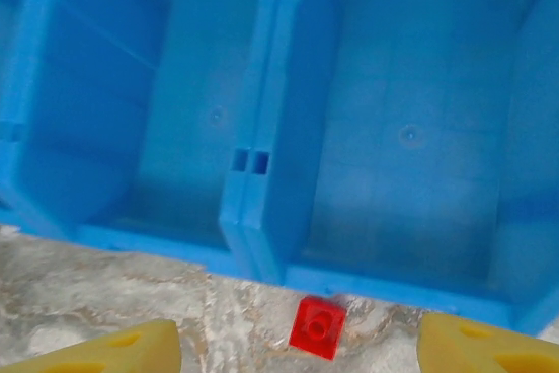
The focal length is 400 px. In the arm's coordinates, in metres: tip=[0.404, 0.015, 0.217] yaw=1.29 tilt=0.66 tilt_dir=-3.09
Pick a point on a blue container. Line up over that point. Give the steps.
Blue container: pixel (384, 110)
Where the gripper would land: (357, 286)
Offset right in the picture ≈ 0.020 m
Offset up in the picture ≈ 0.121 m
Picture right, in the arm's axes = (cos(yaw), sin(yaw)) = (cos(1.29), sin(1.29)) = (0.277, 0.961)
Picture up, in the arm's axes = (-sin(yaw), cos(yaw)) = (-0.961, 0.277)
Move = offset right × picture right + offset up × picture up = 0.020 × (0.277, 0.961) + 0.121 × (-0.961, 0.277) = (-0.111, 0.053) m
Goal = tip + move = (0.404, 0.015) + (-0.111, 0.053) = (0.293, 0.068) m
Length of the move = √((-0.111)² + 0.053²) = 0.123 m
Lined up to begin with (within 0.02 m)? 0.123 ≥ 0.02, so no
